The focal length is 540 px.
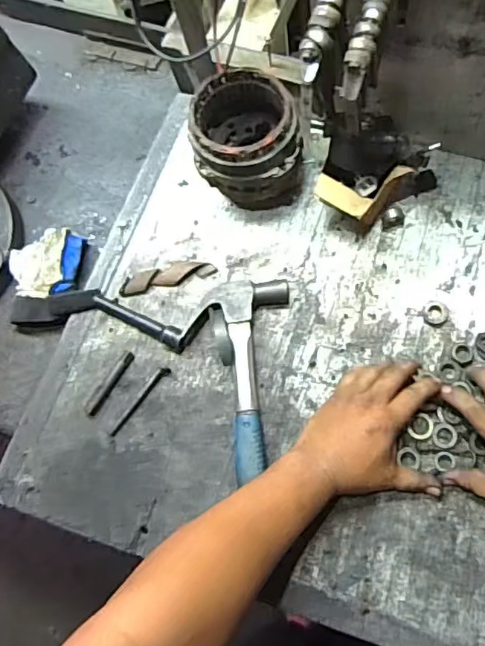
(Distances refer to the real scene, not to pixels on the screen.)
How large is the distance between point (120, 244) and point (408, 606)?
21.43 inches

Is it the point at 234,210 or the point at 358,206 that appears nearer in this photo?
the point at 358,206

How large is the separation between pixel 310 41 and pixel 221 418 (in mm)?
401

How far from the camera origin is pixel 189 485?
618 mm

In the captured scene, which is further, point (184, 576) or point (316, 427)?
point (316, 427)

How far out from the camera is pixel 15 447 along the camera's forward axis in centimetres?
67.1

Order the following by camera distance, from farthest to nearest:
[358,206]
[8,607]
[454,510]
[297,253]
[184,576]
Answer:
[8,607] > [297,253] > [358,206] > [454,510] > [184,576]

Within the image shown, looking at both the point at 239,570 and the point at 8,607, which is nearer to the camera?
the point at 239,570

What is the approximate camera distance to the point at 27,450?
670mm

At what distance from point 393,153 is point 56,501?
1.772 ft

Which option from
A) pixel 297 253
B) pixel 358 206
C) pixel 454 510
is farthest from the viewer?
pixel 297 253

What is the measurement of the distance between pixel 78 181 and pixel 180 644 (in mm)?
632

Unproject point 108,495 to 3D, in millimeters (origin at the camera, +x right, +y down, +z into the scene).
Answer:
(-143, 189, 626)

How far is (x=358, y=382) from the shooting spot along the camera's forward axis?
0.576 m

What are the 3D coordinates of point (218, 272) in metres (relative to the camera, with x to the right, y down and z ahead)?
(-0.027, -0.064, 0.691)

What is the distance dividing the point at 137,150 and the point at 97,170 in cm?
6.5

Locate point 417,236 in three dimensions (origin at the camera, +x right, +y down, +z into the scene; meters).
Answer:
(0.221, -0.110, 0.657)

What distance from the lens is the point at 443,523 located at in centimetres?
55.4

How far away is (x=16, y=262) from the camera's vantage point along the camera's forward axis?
0.738m

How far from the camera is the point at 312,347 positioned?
64.0 cm

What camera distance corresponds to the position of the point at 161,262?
711mm

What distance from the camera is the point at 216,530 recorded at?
44.6 cm

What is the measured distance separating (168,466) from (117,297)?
0.218m
